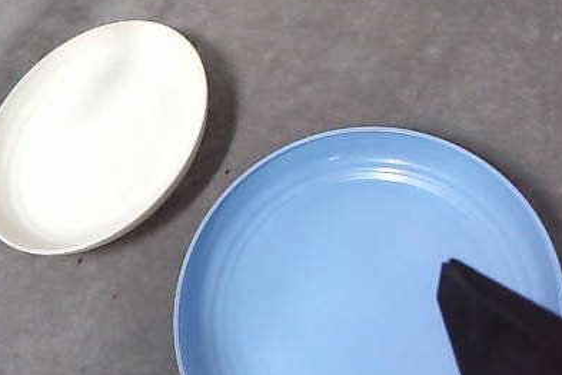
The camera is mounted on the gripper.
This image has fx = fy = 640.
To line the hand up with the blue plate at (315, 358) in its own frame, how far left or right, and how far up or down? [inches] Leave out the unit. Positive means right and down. 2, 7
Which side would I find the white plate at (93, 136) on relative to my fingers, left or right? left
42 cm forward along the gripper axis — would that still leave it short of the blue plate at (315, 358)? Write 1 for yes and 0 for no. 0
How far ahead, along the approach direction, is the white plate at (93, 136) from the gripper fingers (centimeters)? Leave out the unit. 36
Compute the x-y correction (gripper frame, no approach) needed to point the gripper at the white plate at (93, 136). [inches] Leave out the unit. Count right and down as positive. -3, 5
